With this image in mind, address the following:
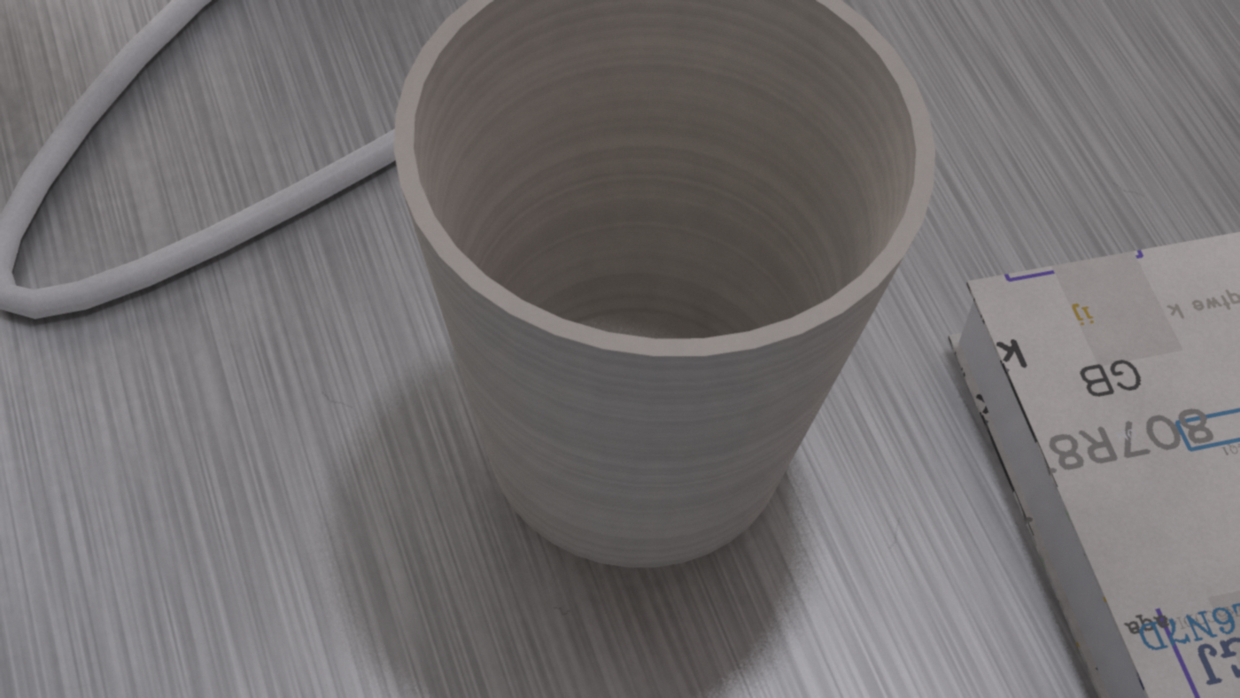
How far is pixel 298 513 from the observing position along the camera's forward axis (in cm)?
33.7

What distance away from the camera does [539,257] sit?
13.35 inches

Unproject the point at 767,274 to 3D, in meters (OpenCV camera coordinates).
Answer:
(0.028, -0.014, 0.338)

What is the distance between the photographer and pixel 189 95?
395 mm

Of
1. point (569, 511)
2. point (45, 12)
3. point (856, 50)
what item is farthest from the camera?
point (45, 12)

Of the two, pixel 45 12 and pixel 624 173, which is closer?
pixel 624 173

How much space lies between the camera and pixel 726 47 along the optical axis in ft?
1.015

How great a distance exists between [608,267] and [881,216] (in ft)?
0.248

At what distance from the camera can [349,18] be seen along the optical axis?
0.410 meters

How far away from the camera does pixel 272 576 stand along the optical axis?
330mm

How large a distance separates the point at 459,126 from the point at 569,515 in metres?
0.072

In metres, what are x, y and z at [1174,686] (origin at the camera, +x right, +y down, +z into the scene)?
(0.094, 0.058, 0.303)

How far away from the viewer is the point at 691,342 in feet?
0.833

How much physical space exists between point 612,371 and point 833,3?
7.8 centimetres

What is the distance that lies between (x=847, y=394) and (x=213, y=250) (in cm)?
13.3

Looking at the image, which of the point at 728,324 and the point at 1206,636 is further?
the point at 728,324

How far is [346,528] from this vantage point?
336mm
